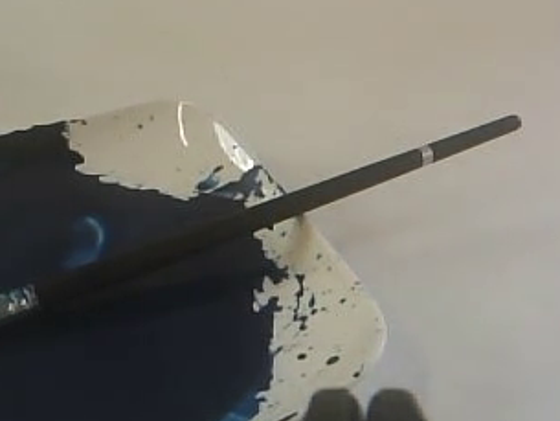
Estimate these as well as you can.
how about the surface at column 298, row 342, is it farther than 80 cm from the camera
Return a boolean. False
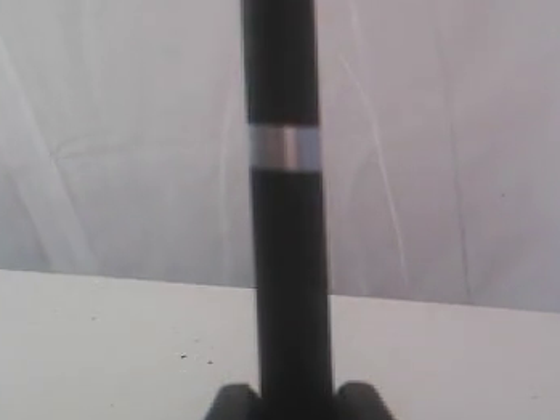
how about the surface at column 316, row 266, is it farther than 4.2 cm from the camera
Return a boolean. True
